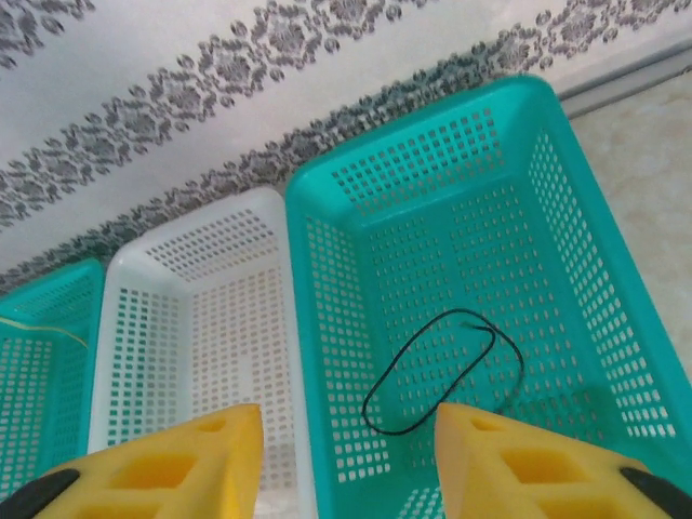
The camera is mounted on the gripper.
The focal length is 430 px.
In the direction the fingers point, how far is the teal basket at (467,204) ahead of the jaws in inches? 14.6
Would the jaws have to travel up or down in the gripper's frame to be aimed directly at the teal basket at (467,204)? down
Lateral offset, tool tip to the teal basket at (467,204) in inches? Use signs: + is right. 5.2
